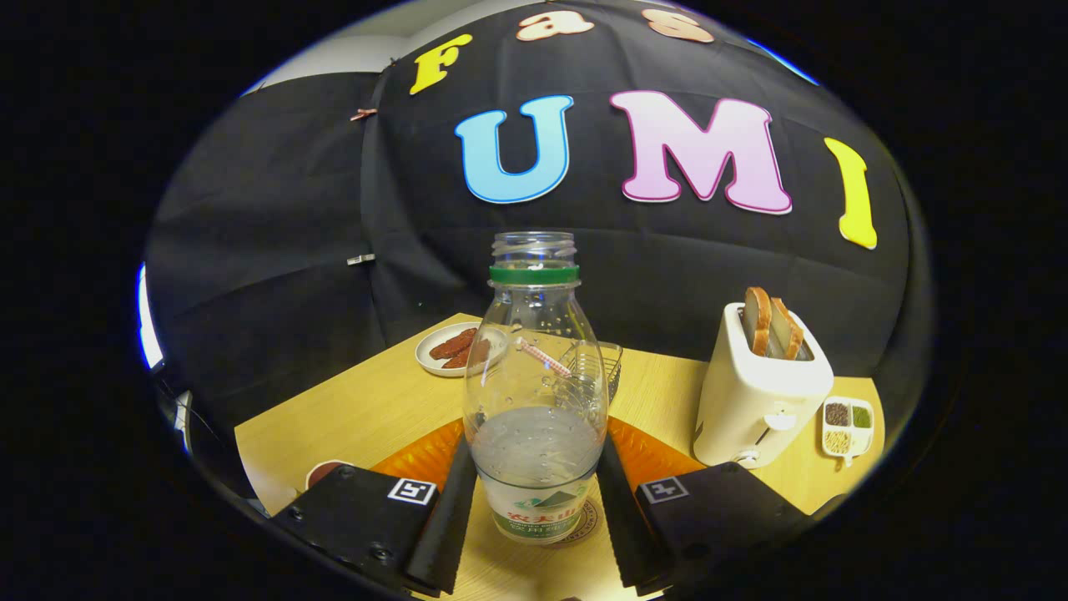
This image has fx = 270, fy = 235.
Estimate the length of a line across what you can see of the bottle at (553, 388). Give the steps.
Real span: about 5.5 cm
Opposite edges: (465, 384), (606, 391)
Apparent span = sqrt((606 - 465)^2 + (391 - 384)^2) = 141 px
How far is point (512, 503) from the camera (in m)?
0.10
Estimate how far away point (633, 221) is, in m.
0.49
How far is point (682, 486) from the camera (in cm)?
6.4
